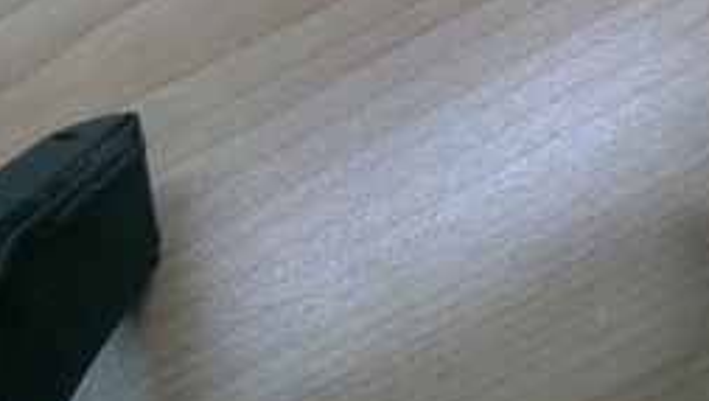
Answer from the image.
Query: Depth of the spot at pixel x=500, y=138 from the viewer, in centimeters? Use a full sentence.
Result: Looking through the camera, the spot at pixel x=500, y=138 is about 10.7 centimeters away.
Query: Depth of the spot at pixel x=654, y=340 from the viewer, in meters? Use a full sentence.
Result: From where the picture was taken, the spot at pixel x=654, y=340 is about 0.095 meters away.
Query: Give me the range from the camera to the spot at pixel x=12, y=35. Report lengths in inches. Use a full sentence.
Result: The spot at pixel x=12, y=35 appears at a camera distance of 4.7 inches.
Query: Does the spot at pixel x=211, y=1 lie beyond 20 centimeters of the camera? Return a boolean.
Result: false
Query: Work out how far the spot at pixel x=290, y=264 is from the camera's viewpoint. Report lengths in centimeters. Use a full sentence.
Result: The camera sees the spot at pixel x=290, y=264 at a depth of 10.3 centimeters.
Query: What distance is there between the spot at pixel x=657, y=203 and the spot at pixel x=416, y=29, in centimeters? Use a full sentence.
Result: From the spot at pixel x=657, y=203 to the spot at pixel x=416, y=29 it is 5.4 centimeters.
